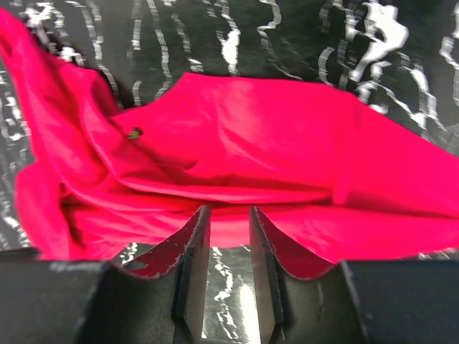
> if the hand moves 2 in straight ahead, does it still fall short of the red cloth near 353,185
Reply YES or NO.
YES
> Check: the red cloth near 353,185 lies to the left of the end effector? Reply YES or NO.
NO
